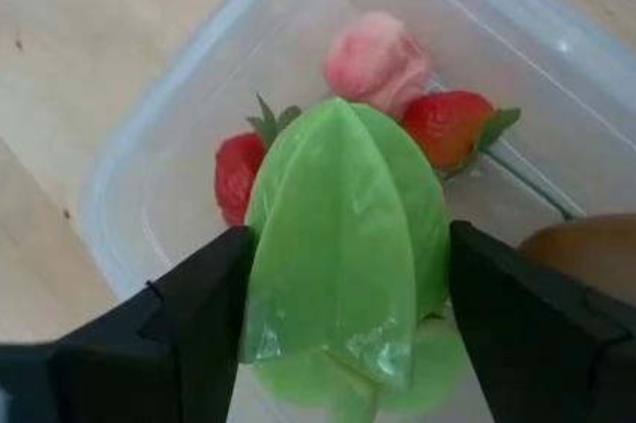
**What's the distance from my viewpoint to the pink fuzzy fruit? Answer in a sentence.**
From the viewpoint of this photo, the pink fuzzy fruit is 14.5 centimetres away.

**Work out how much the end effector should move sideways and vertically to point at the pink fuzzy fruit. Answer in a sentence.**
To point right at the pink fuzzy fruit, I need to shift 1.3 centimetres to the right and 3.2 centimetres up.

